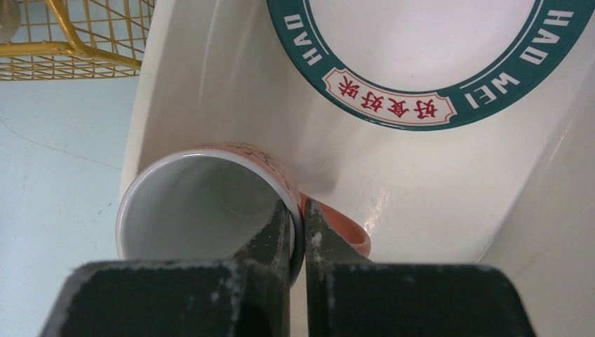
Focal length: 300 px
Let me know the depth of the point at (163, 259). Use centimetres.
14.4 centimetres or so.
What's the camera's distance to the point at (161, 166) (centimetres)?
I'd say 12.1 centimetres.
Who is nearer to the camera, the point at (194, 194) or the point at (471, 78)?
The nearer one is the point at (194, 194).
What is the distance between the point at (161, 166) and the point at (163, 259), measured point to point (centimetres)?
They're about 5.1 centimetres apart.
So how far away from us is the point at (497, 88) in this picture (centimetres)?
I'd estimate 19.3 centimetres.
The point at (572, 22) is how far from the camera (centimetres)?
Depth: 18.1 centimetres.
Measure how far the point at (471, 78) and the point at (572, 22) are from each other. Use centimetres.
It comes to 6.1 centimetres.
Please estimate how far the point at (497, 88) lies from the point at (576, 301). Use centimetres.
approx 13.4 centimetres
